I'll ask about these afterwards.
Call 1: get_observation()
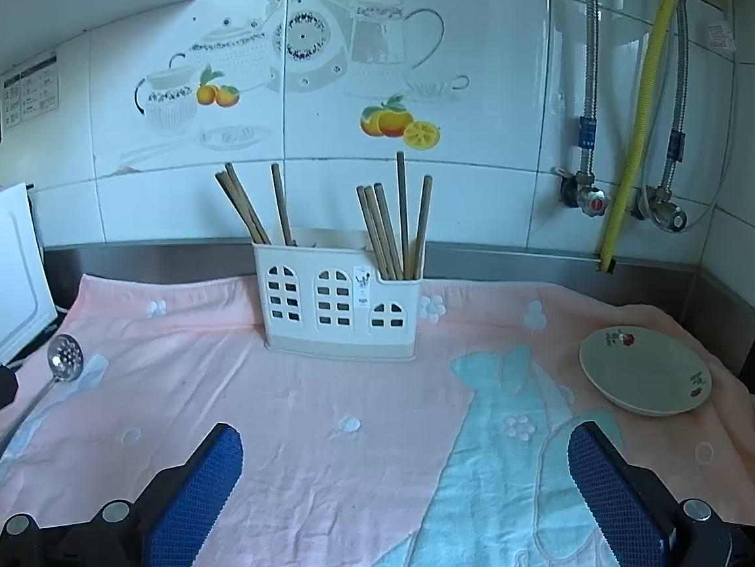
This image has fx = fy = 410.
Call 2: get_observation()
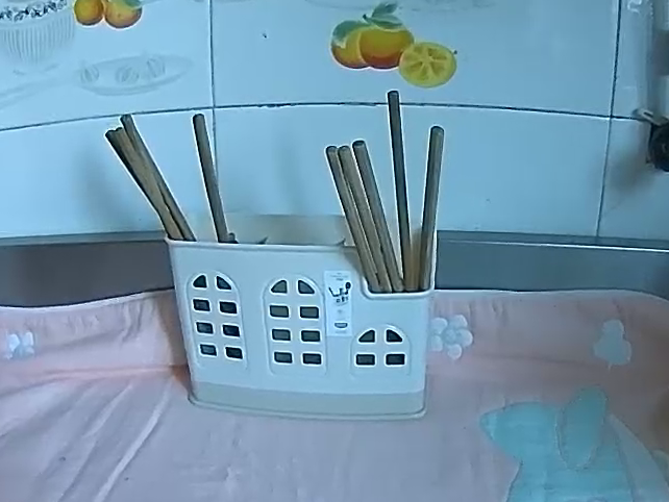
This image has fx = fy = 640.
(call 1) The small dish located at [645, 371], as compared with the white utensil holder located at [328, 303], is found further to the right in the image.
